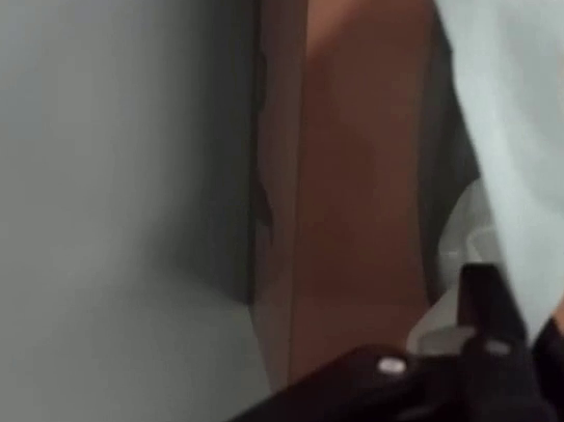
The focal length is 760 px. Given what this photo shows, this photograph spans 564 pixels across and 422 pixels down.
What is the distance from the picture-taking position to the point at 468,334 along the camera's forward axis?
5.33 inches

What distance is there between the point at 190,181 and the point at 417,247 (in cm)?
14.2

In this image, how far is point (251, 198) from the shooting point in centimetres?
35.3

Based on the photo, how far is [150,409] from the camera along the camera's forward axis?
38.1 centimetres

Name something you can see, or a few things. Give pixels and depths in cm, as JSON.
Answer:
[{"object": "tissue", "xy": [524, 74], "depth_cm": 14.5}]

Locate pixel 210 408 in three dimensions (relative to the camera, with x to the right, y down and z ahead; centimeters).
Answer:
(-3.5, 9.9, 38.6)

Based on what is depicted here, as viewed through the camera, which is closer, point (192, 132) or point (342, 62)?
point (342, 62)

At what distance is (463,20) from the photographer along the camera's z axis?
0.14 m

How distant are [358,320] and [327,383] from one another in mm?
132

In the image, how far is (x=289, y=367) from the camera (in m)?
0.25

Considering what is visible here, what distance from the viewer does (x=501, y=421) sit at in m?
0.10

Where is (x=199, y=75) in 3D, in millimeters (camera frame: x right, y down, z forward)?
(-35, -59, 337)

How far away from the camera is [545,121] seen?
14.4 cm

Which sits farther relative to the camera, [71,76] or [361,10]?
[71,76]

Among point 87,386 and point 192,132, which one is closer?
point 192,132

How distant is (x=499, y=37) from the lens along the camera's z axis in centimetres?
14.6

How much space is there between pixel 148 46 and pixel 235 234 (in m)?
0.09

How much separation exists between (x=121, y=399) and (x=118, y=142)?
4.99 inches
